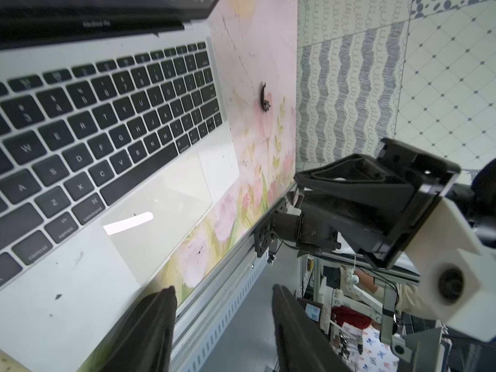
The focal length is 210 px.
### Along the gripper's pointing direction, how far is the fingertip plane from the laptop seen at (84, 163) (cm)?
8.8

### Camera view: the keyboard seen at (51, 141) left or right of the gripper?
left

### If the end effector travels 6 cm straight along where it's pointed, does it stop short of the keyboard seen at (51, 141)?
yes

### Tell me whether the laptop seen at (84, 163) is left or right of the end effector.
left

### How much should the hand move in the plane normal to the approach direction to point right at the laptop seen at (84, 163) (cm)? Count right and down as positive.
[-10.8, -2.6]

